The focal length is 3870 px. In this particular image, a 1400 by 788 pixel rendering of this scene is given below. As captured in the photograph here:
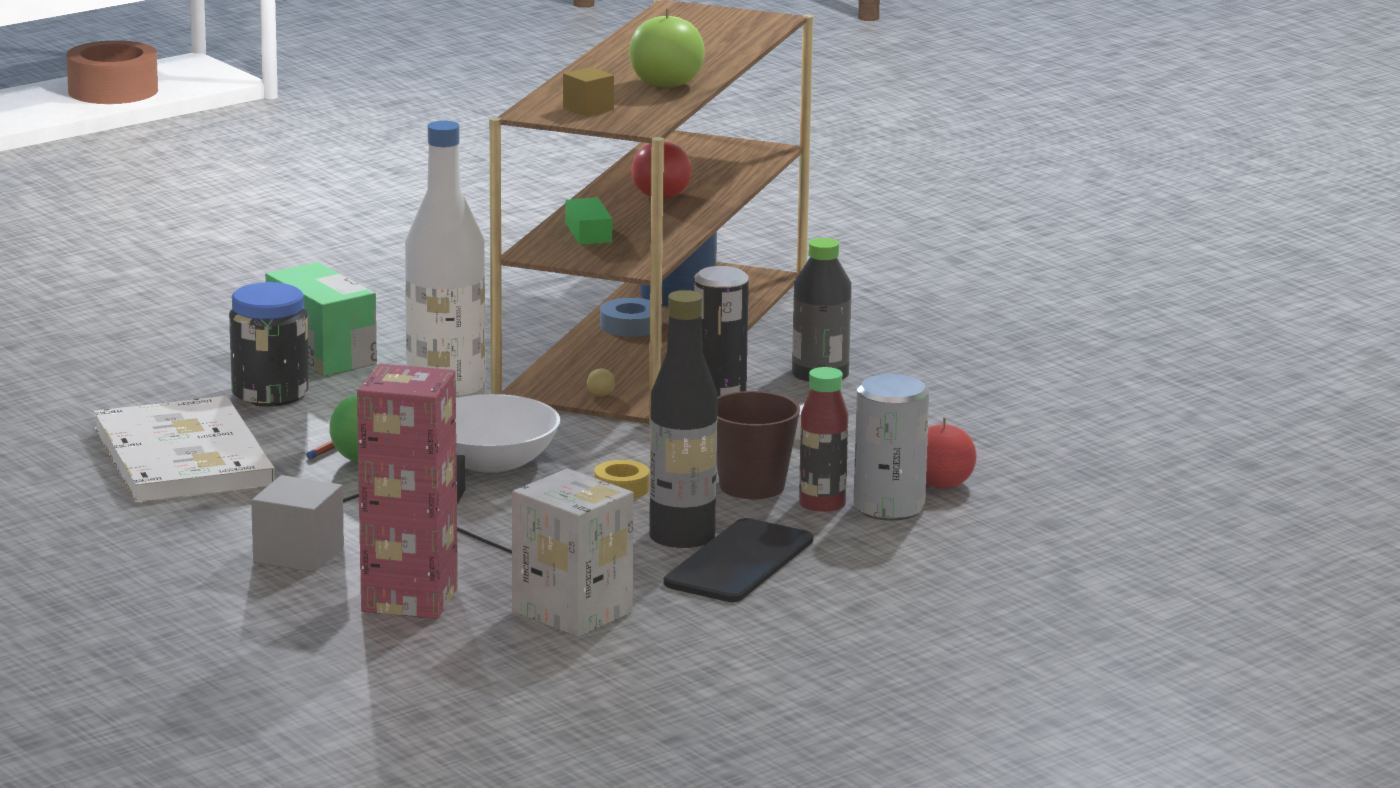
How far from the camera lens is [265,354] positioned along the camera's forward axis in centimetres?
377.1

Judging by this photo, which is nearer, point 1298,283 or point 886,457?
point 886,457

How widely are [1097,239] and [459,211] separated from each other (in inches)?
36.05

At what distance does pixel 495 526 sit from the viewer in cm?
353.2

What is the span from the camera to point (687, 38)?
378.1 centimetres

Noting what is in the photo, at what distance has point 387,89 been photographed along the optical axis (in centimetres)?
478.6

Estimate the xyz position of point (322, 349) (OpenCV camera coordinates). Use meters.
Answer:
(-0.377, -0.044, 3.865)

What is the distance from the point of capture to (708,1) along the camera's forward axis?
16.989 ft

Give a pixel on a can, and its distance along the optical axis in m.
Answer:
(724, 325), 3.771 m

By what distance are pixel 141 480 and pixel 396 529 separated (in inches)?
14.22

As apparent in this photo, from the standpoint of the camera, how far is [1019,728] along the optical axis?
3163 millimetres

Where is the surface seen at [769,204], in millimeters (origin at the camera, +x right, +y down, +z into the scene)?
(79, -215, 4395)

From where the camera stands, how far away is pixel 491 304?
148.75 inches

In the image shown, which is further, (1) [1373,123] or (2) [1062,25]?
(2) [1062,25]

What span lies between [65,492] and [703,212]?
72.4 centimetres

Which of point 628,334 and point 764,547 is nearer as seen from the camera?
point 764,547

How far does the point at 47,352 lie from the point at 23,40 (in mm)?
1132

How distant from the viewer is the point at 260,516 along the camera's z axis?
343.0 cm
